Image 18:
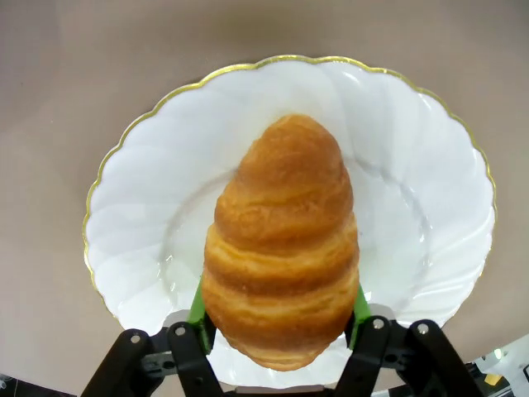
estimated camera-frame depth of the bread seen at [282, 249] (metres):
0.092
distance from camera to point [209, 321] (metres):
0.112
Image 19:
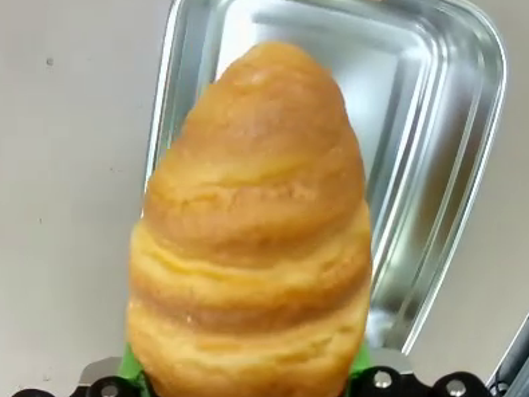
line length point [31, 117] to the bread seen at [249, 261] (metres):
0.179
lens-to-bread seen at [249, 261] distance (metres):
0.093
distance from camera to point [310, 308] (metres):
0.097
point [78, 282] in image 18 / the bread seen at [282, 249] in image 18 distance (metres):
0.150
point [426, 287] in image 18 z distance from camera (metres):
0.155
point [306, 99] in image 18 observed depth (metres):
0.100
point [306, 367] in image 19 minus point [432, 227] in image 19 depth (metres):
-0.109
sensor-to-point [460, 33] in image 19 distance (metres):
0.179
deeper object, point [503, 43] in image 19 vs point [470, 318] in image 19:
point [470, 318] in image 19
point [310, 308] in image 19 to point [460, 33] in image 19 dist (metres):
0.140
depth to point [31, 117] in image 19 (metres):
0.221
